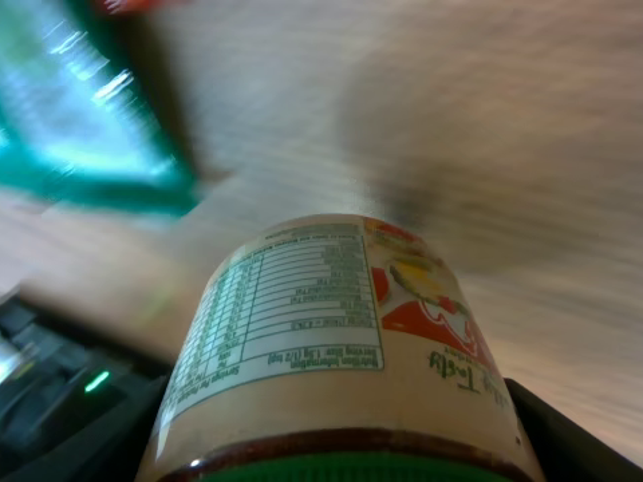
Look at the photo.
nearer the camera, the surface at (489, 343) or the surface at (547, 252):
the surface at (547, 252)
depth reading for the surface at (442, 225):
4.8 in
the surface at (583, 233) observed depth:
4.1 in
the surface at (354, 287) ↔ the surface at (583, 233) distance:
2.5 in
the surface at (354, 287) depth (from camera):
3.1 in
